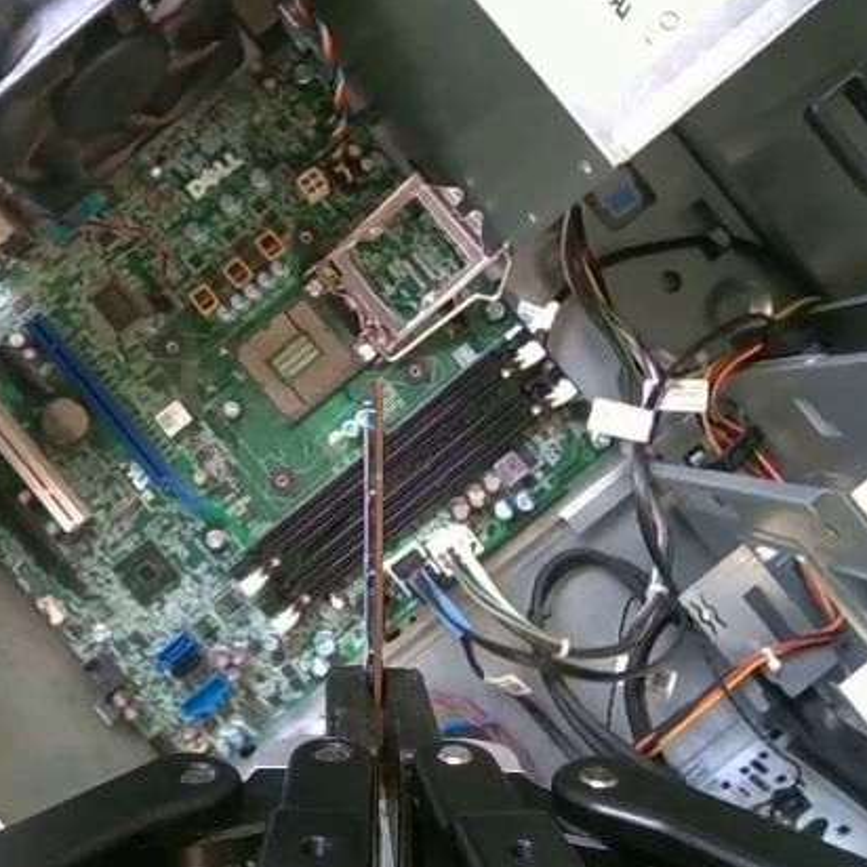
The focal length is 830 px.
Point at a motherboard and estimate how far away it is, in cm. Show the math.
Location: (131, 396)
Endpoints: (11, 574), (470, 223)
Size in the image = sqrt((470 - 11)**2 + (574 - 223)**2) = 578 px
Physical size ~ 24.7 cm
Depth = focal length * physical size / size in the image = 830 * 24.7 / 578 = 35.5 cm
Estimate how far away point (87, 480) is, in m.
0.36
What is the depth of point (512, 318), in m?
0.36
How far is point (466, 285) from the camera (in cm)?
35.2
